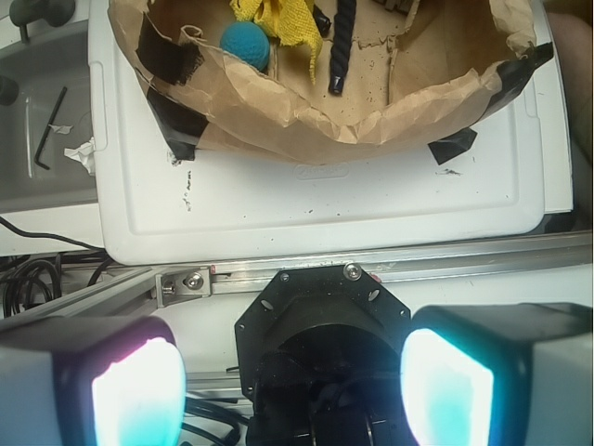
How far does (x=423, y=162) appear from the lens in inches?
10.69

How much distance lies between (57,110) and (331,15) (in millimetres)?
289

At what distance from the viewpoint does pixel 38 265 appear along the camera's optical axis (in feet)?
0.893

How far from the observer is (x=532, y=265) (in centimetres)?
26.2

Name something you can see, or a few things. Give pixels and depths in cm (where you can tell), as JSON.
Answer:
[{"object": "white board", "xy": [324, 201], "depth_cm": 27.3}, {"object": "blue ball", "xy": [245, 45], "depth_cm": 23.4}, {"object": "aluminium rail", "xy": [372, 268]}, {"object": "cloth", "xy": [278, 20], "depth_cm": 23.7}, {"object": "bag", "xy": [372, 122]}]

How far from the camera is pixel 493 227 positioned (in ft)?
0.871

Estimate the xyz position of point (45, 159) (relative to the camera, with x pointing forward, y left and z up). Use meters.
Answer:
(0.297, 0.243, 0.070)

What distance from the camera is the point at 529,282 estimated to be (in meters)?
0.262

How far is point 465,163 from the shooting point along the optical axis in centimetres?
27.0

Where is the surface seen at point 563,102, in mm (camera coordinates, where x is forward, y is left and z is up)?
(269, -276, 122)

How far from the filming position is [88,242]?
28.4 centimetres

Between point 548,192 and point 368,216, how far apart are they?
0.570 ft

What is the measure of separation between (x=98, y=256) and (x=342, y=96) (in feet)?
0.893

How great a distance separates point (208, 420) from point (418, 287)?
22.1 cm

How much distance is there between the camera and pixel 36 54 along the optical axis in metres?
0.300
